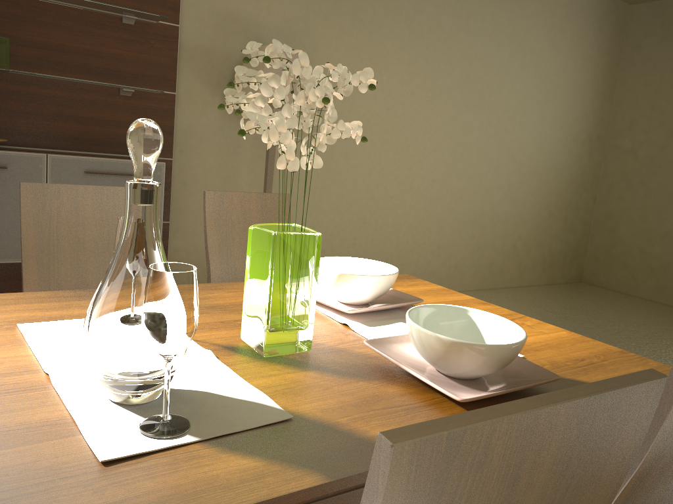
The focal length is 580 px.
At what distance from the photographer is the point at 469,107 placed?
5100 mm

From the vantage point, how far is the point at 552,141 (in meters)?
5.82

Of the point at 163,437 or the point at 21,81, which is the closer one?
the point at 163,437

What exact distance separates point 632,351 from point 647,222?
236cm

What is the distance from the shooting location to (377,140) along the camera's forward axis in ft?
15.1

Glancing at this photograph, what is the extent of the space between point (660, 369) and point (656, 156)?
5.37 meters

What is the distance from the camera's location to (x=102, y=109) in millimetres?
3410

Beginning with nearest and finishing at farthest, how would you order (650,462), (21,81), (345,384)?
(650,462)
(345,384)
(21,81)

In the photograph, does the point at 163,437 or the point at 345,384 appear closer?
the point at 163,437

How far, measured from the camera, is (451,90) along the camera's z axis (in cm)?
495

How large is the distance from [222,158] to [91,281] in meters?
2.22

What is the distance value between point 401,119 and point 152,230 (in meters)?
4.07

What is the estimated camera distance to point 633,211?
6105 mm

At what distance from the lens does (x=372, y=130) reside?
4573mm

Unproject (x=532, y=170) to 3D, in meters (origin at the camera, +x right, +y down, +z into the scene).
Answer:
(1.92, -0.81, 5.74)

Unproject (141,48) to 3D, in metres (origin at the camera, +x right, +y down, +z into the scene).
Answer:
(-1.16, -1.21, 3.46)

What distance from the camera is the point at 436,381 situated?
1074 mm

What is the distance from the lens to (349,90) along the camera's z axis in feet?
3.64

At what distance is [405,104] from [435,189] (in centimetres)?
81

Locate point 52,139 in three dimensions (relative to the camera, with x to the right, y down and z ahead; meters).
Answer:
(-1.60, -0.64, 3.30)

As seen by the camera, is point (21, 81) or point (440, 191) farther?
point (440, 191)

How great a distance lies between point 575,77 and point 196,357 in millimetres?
5765

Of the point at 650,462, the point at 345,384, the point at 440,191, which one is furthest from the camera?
the point at 440,191
